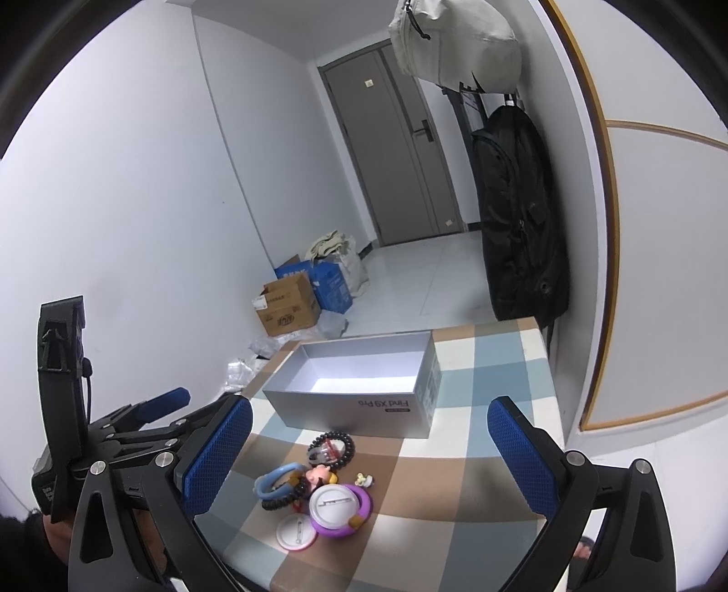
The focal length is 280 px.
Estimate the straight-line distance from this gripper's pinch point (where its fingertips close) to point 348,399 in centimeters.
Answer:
13.2

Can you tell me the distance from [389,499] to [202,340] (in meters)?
1.134

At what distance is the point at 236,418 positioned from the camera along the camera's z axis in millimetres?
88

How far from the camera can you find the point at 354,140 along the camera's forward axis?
7.434 ft

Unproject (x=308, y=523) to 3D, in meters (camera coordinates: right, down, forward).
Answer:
(-0.055, 0.181, 0.191)

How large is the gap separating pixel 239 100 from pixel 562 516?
1986 millimetres

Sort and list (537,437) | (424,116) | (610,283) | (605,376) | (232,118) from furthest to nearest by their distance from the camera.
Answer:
(424,116) > (232,118) > (605,376) > (610,283) > (537,437)

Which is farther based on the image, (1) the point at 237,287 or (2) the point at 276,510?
(1) the point at 237,287

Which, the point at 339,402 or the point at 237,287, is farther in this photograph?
the point at 237,287

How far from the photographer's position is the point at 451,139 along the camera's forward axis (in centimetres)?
199.7

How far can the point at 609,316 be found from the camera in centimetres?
30.7

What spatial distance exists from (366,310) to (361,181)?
154.0 centimetres

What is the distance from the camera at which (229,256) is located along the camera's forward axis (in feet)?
4.016

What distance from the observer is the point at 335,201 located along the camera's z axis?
86.62 inches

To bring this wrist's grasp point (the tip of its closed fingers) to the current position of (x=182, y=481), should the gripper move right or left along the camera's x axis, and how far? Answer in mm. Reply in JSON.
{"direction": "left", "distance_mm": 53}

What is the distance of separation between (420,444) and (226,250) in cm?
129.5

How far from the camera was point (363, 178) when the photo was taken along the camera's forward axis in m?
2.459

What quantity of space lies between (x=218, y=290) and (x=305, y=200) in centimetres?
100.2

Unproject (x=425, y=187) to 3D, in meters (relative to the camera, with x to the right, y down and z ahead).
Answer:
(0.490, -1.165, 2.321)

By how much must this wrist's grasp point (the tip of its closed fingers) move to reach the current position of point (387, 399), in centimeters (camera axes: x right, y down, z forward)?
(1.3, 3.5, 10.7)

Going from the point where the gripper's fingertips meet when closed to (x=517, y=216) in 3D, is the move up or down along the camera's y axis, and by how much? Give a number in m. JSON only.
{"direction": "up", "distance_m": 0.204}

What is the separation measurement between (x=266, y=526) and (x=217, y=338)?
3.639ft

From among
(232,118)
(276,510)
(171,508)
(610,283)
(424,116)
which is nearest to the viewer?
(171,508)

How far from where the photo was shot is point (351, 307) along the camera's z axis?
1691 mm

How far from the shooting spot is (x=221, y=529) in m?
0.193

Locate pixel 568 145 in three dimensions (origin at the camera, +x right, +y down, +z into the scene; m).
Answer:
(0.275, -0.237, 0.263)

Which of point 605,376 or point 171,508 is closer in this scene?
point 171,508
